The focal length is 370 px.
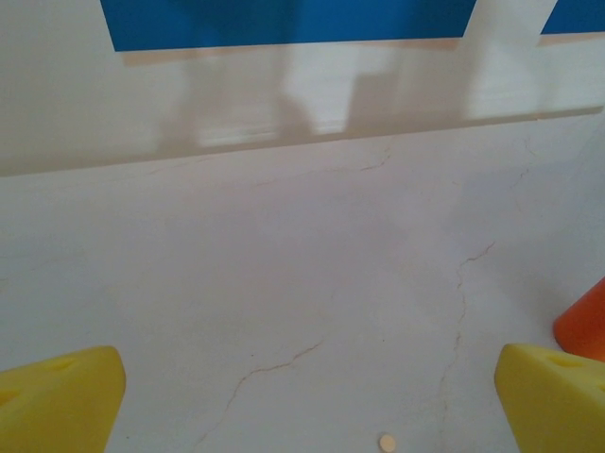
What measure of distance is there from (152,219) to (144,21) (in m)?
0.201

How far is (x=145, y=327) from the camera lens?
312mm

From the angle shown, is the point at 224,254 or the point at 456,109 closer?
the point at 224,254

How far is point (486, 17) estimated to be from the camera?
474mm

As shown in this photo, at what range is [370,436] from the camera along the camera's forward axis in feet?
0.878

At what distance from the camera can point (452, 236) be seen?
0.411m

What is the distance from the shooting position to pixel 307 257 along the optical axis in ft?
1.235

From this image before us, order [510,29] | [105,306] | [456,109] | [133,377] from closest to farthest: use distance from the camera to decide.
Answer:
[133,377], [105,306], [510,29], [456,109]

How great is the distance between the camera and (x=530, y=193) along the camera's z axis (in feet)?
1.551

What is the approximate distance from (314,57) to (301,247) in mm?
237

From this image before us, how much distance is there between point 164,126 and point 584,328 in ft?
1.573

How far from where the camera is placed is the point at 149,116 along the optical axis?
0.443 meters

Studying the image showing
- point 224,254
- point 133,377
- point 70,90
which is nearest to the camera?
point 133,377

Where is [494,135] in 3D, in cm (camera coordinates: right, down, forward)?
(29.3, -13.8, 56.4)

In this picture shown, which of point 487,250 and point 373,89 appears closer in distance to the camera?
point 487,250

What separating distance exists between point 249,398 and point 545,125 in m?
0.612

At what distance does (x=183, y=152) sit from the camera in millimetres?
489

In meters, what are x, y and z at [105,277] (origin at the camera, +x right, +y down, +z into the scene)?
(-0.183, 0.048, 0.342)

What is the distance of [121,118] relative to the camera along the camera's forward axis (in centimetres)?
43.4

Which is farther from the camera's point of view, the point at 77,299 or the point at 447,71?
the point at 447,71

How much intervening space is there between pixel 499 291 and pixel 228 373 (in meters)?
0.268

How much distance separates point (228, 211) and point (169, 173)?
100mm

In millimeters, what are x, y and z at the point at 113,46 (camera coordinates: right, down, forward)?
(-195, -185, 380)
